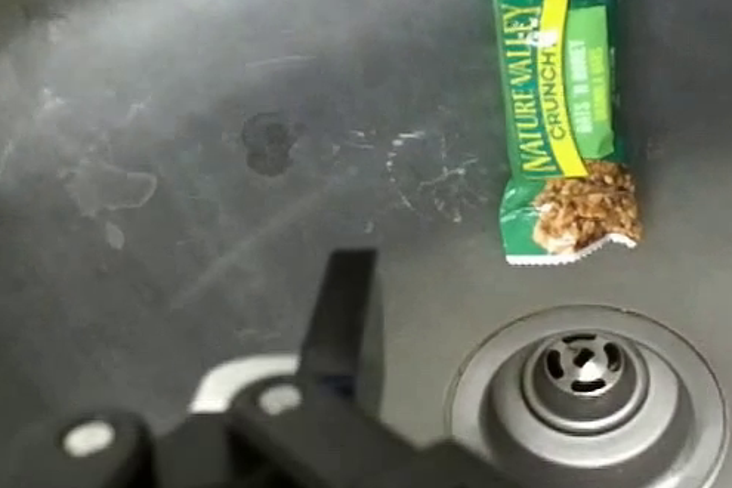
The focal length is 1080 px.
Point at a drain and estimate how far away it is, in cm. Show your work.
Location: (586, 394)
Edges: (489, 339), (710, 479)
Span in the image = sqrt((710 - 489)^2 + (479 - 339)^2) = 262 px
Actual span: about 11.4 cm
Depth = focal length * actual span / span in the image = 1080 * 11.4 / 262 = 47.0 cm
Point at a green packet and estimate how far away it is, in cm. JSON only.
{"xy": [567, 213], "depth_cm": 38.5}
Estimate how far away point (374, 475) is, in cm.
9.6
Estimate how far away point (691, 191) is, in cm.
40.0
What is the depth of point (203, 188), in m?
0.410
